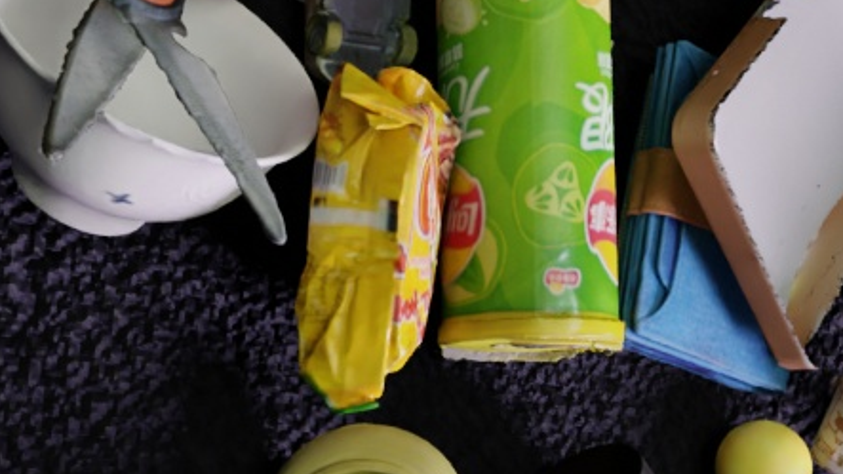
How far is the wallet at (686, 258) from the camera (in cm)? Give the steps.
Opposite edges: (672, 41), (757, 393)
True size ~ 15.6 cm
Size in pixels = sqrt((757 - 672)**2 + (393 - 41)**2) = 362 px
Focal length ~ 1750 px
Distance = focal length * true size / size in pixels = 1750 * 15.6 / 362 = 75.4 cm
